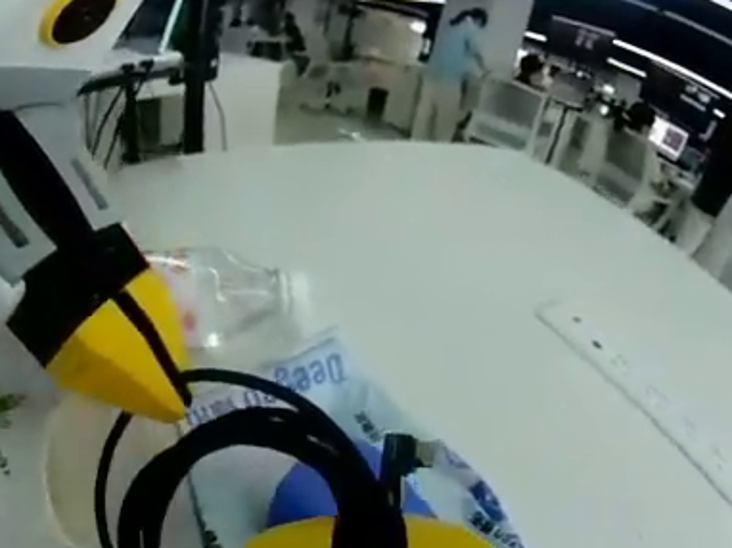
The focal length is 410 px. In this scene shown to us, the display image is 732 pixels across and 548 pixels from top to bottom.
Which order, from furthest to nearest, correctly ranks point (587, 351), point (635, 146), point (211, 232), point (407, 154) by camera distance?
point (635, 146) → point (407, 154) → point (211, 232) → point (587, 351)

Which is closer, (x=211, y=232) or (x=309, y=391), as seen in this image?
(x=309, y=391)

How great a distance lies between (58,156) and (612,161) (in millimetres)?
2828

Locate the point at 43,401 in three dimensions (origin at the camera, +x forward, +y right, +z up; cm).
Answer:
(17.5, -19.2, -6.7)

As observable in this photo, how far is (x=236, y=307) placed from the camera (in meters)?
0.225

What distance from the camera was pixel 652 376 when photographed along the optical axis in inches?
11.69

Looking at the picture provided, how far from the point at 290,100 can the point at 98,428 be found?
4.835 m

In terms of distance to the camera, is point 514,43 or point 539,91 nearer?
point 539,91

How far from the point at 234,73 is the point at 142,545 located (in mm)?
1933

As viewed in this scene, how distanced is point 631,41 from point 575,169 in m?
2.362

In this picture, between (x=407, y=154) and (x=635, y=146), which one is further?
(x=635, y=146)

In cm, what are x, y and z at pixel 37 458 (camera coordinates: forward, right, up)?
(14.5, -17.6, -9.0)

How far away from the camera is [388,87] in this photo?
14.068 feet

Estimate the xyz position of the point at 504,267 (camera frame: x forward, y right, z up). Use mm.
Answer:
(399, 142, 10)

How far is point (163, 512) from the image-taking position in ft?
0.397

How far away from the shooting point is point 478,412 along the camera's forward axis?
0.769 feet

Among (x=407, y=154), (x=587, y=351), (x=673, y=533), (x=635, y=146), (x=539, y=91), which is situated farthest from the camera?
(x=539, y=91)

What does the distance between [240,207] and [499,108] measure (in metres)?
2.693

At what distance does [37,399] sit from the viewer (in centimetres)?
17.5

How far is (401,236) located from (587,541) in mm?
318

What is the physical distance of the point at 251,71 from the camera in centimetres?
169.5

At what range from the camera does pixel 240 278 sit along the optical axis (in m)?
0.230

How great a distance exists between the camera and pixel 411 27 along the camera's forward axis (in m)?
4.421
